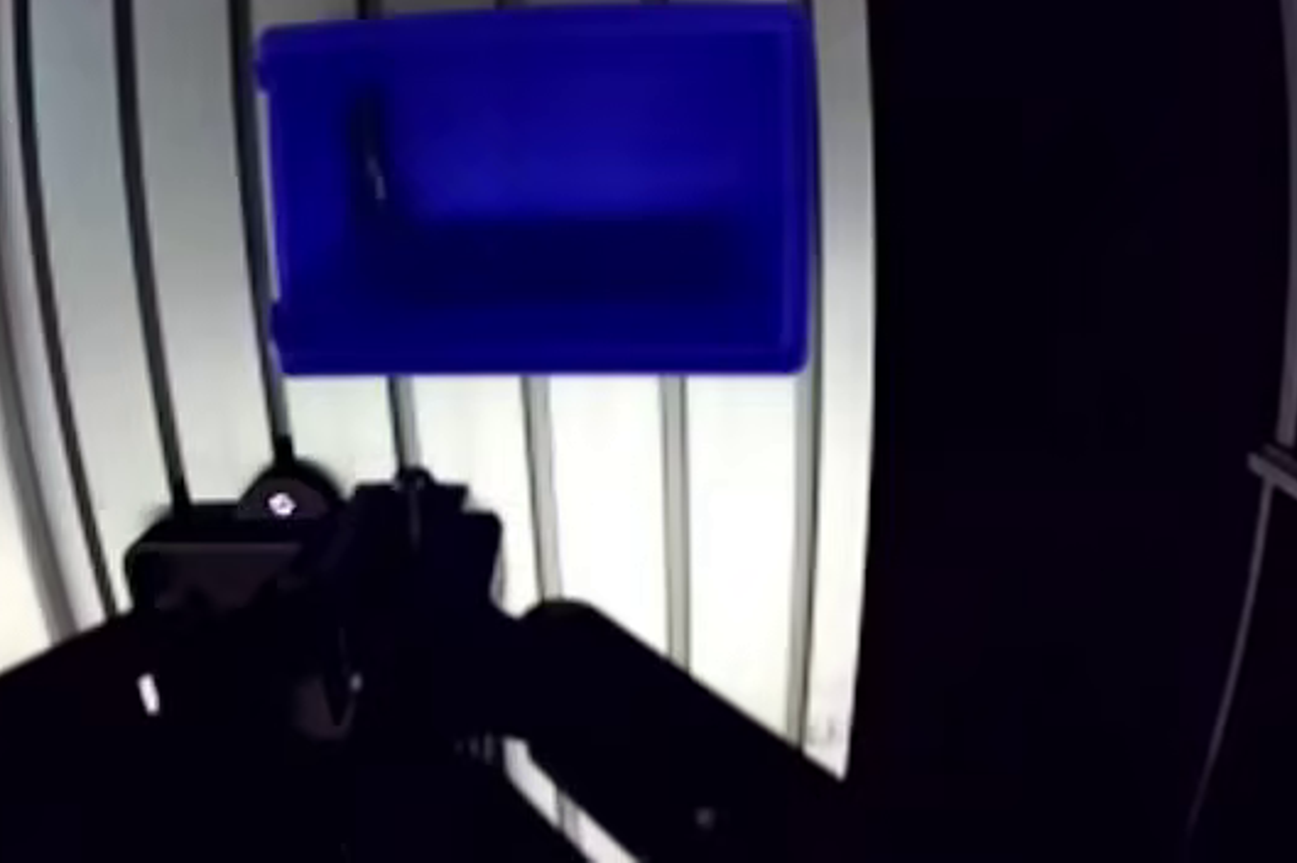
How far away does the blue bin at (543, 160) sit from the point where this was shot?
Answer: 12.4 inches
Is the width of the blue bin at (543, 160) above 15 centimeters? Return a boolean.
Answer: False
